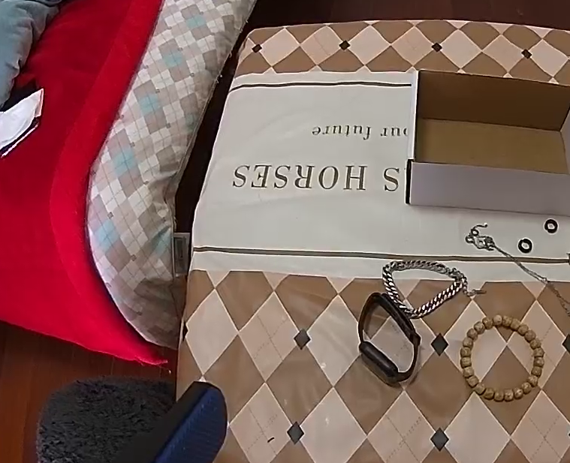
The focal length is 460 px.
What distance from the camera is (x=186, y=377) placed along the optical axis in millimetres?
409

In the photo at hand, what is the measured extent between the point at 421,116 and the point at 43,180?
1.462ft

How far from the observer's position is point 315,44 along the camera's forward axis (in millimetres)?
584

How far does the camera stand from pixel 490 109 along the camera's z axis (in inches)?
17.73

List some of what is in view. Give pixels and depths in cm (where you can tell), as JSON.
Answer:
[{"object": "wooden bead bracelet", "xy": [502, 359]}, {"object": "cloth-covered table", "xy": [336, 440], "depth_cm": 35.3}, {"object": "open empty cardboard box", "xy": [505, 184], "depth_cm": 37.9}, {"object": "silver chain bracelet", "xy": [422, 287]}, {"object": "black band", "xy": [388, 347]}, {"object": "bed", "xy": [58, 57], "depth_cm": 62.6}]

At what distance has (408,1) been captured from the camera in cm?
129.3

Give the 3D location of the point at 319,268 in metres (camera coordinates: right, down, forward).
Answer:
(0.032, 0.034, 0.429)

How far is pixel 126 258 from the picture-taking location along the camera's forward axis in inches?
20.22

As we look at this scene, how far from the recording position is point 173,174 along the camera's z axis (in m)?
0.570

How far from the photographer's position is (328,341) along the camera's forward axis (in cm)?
39.5

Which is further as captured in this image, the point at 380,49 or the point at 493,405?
the point at 380,49

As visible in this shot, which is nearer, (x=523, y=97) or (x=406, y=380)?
(x=406, y=380)

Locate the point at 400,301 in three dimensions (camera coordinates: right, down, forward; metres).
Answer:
(0.100, 0.061, 0.391)

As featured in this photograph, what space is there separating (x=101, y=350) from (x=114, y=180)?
307mm

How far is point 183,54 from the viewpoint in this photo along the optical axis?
24.47 inches

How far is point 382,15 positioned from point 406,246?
109.5 cm

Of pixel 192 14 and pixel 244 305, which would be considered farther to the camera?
pixel 192 14

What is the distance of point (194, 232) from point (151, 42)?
0.328 m
